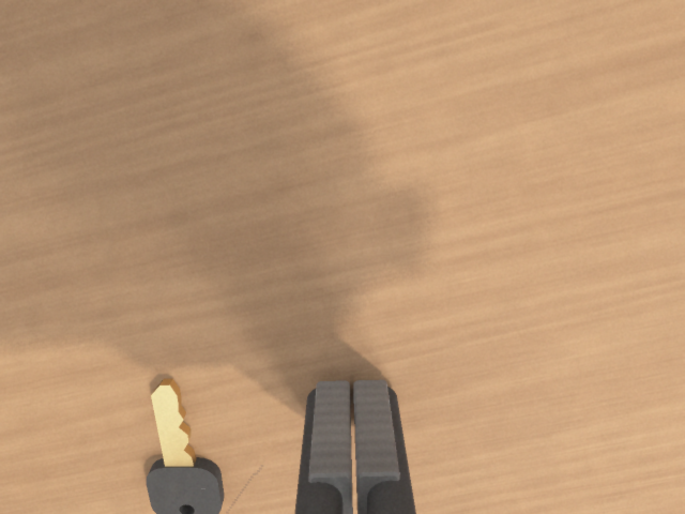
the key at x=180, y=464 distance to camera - 12.4 cm
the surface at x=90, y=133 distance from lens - 9.5 cm
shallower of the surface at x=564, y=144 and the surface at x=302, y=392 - the surface at x=564, y=144
